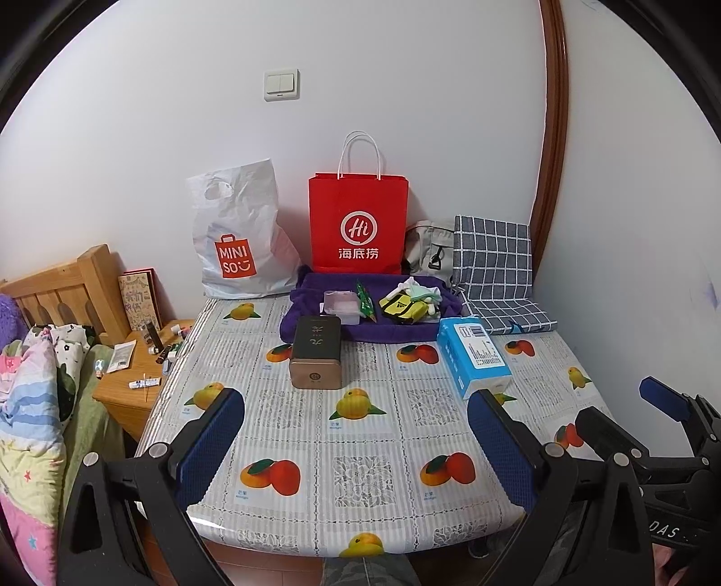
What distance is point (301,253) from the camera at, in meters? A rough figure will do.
The depth is 0.77 m.
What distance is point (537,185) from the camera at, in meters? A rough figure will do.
The depth is 0.70 m.
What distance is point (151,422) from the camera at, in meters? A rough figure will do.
The depth is 0.35 m.
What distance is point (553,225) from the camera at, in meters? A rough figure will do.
The depth is 0.70 m.
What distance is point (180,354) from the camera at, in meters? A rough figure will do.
The depth is 0.49 m.
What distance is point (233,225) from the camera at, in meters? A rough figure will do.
The depth is 0.51 m.
